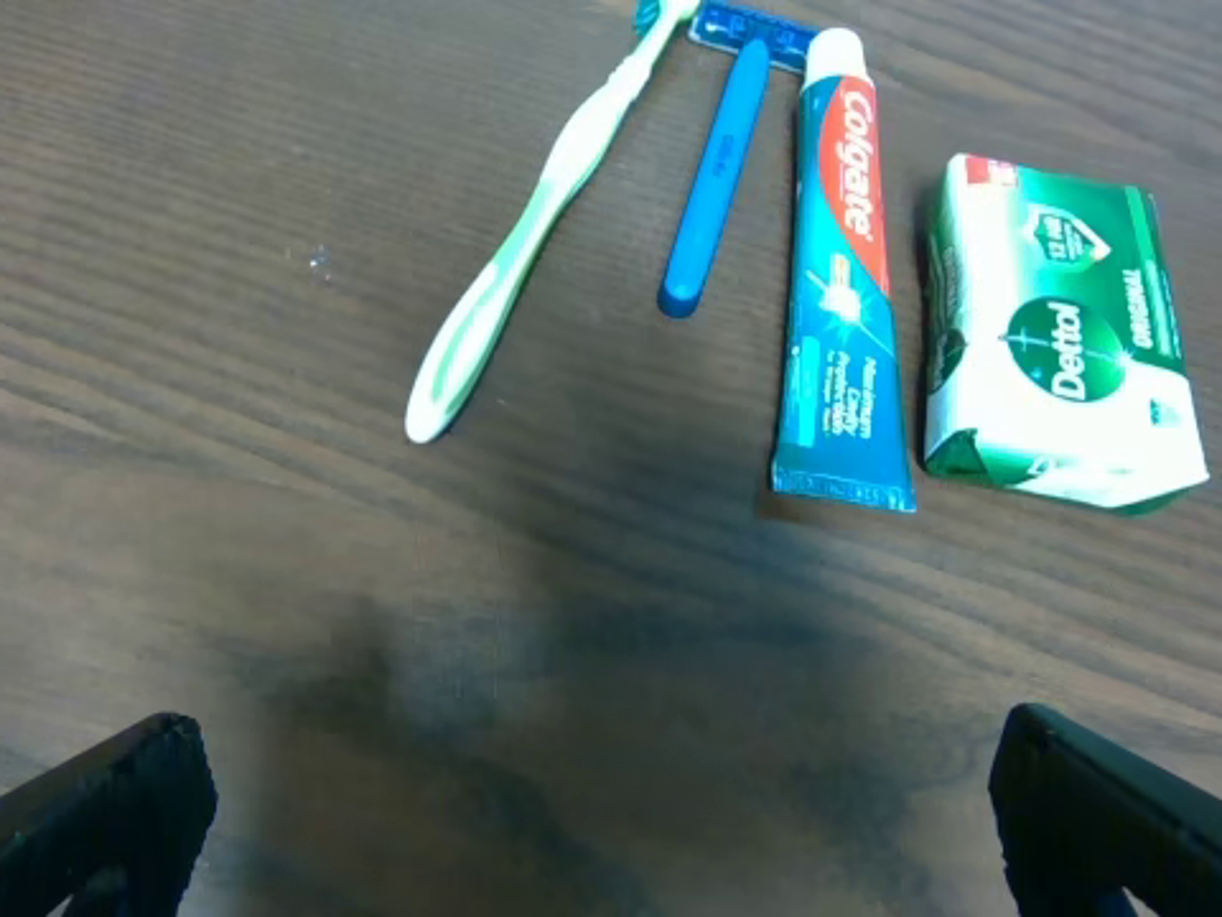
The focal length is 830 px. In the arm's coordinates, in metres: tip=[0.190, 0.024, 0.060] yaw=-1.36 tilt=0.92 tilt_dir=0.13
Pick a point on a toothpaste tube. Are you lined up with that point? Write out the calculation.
Toothpaste tube: pixel (838, 457)
Spot straight below the gripper: (532, 801)
Gap right in the image ≈ 0.066 m
Gap up in the image ≈ 0.073 m
Image right, in the arm's axes = (cos(yaw), sin(yaw)) = (cos(-1.36), sin(-1.36)) = (0.209, -0.978)
Image up, in the arm's axes = (-sin(yaw), cos(yaw)) = (0.978, 0.209)
Move = gap right · image right + gap up · image up = 0.066 · (0.209, -0.978) + 0.073 · (0.978, 0.209) = (0.085, -0.049) m
Goal = tip + move = (0.190, 0.024) + (0.085, -0.049) = (0.275, -0.025) m
Distance to move = √(0.085² + (-0.049)²) = 0.098 m
Lined up (within 0.02 m)? 0.098 ≥ 0.02, so no
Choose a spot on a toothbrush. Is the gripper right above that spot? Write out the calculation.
Toothbrush: pixel (459, 352)
Spot straight below the gripper: (532, 801)
Gap right in the image ≈ -0.021 m
Gap up in the image ≈ 0.094 m
Image right, in the arm's axes = (cos(yaw), sin(yaw)) = (cos(-1.36), sin(-1.36)) = (0.209, -0.978)
Image up, in the arm's axes = (-sin(yaw), cos(yaw)) = (0.978, 0.209)
Move = gap right · image right + gap up · image up = -0.021 · (0.209, -0.978) + 0.094 · (0.978, 0.209) = (0.088, 0.040) m
Goal = tip + move = (0.190, 0.024) + (0.088, 0.040) = (0.278, 0.064) m
Distance to move = √(0.088² + 0.040²) = 0.097 m
Lined up (within 0.02 m)? 0.097 ≥ 0.02, so no
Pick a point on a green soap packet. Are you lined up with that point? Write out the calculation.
Green soap packet: pixel (1060, 390)
Spot straight below the gripper: (532, 801)
Gap right in the image ≈ 0.112 m
Gap up in the image ≈ 0.084 m
Image right, in the arm's axes = (cos(yaw), sin(yaw)) = (cos(-1.36), sin(-1.36)) = (0.209, -0.978)
Image up, in the arm's axes = (-sin(yaw), cos(yaw)) = (0.978, 0.209)
Move = gap right · image right + gap up · image up = 0.112 · (0.209, -0.978) + 0.084 · (0.978, 0.209) = (0.106, -0.092) m
Goal = tip + move = (0.190, 0.024) + (0.106, -0.092) = (0.296, -0.068) m
Distance to move = √(0.106² + (-0.092)²) = 0.140 m
Lined up (within 0.02 m)? 0.140 ≥ 0.02, so no
